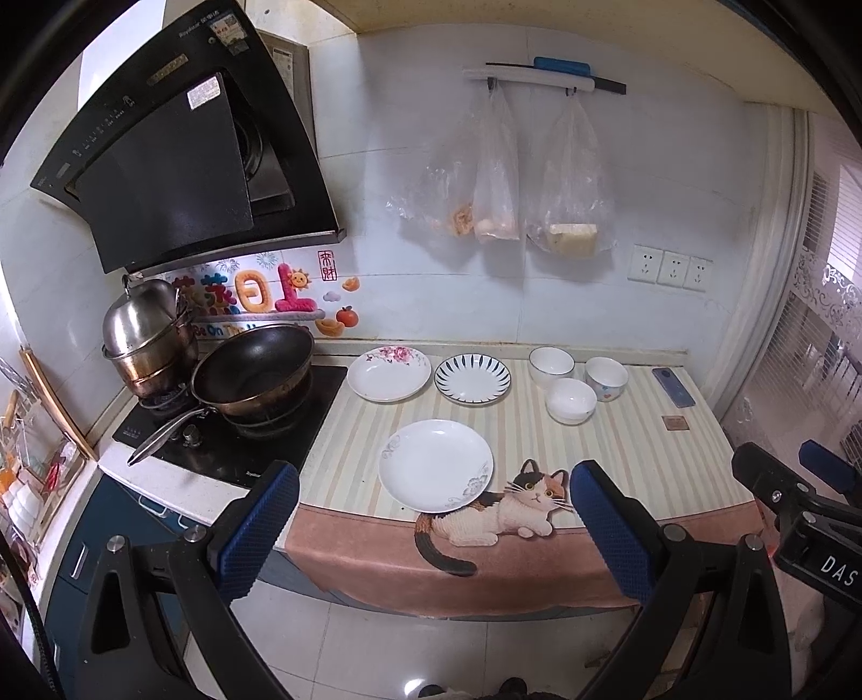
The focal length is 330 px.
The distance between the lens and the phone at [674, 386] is 70 centimetres.
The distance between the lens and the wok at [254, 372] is 72 centimetres.
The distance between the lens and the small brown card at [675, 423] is 61 centimetres.
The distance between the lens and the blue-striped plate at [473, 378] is 79 centimetres.
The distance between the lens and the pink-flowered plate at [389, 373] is 82 centimetres.
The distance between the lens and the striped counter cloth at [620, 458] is 57 centimetres.
